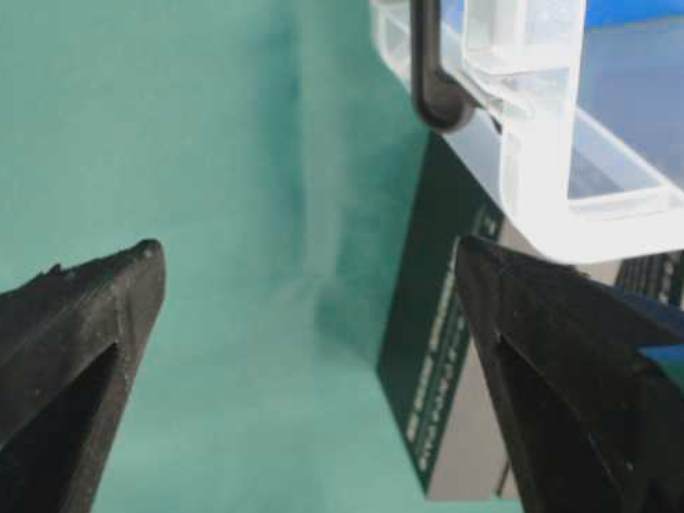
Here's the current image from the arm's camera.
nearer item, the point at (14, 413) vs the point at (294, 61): The point at (14, 413).
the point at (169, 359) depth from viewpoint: 0.43 metres.
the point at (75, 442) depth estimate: 0.13 metres.
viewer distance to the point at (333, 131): 0.39 metres.
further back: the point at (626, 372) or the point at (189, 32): The point at (189, 32).
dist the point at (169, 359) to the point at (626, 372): 0.35 metres.
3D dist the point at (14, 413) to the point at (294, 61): 0.28 metres.
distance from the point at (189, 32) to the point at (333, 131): 0.08 metres.
